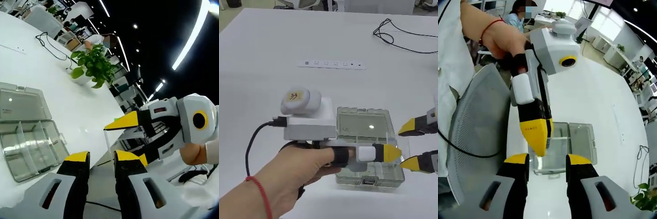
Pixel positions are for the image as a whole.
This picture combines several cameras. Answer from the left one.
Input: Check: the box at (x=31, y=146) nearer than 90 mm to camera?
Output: No.
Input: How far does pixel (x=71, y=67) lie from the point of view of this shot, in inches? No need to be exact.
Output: 28 in.
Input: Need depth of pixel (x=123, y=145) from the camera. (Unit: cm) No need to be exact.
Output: 292 cm.
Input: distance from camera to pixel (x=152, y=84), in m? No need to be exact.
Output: 4.93 m.
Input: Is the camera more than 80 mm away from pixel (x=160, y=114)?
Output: Yes.
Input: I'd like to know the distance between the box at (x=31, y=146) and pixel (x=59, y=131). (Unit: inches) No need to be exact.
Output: 5 in.
